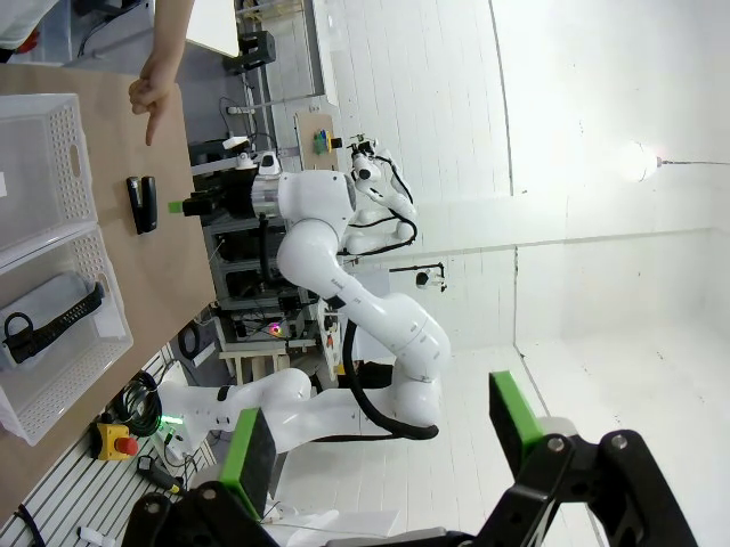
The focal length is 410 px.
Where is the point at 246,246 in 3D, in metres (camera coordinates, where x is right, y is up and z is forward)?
(-0.733, 0.237, 2.662)

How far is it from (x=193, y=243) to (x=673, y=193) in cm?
419.5

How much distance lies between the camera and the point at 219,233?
2.478m

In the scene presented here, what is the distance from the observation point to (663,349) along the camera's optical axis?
3.215 meters

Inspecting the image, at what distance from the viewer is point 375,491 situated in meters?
2.688

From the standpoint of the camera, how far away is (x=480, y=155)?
3.454 metres

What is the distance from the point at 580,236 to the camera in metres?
3.511

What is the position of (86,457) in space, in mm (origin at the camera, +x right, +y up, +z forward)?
(-540, -348, 646)

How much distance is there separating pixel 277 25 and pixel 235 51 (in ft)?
8.772

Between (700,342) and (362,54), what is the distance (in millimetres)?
4299

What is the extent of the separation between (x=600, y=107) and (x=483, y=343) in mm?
2592

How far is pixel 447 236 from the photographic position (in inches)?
147.76

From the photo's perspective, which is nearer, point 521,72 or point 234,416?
point 234,416

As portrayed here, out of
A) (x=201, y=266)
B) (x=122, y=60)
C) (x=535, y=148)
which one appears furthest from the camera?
(x=535, y=148)

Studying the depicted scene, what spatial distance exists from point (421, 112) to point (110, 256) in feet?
10.652

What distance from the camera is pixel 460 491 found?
2515 mm

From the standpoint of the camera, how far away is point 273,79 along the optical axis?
3572 millimetres

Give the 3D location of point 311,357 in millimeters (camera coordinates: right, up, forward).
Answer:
(-339, -553, 3016)

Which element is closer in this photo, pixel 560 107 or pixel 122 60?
pixel 122 60

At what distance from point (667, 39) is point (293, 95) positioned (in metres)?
3.753

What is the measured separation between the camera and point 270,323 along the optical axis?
8.843 feet

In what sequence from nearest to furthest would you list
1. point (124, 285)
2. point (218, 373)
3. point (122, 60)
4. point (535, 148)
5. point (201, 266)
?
point (124, 285) → point (201, 266) → point (122, 60) → point (218, 373) → point (535, 148)

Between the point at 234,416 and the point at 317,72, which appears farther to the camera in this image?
the point at 317,72
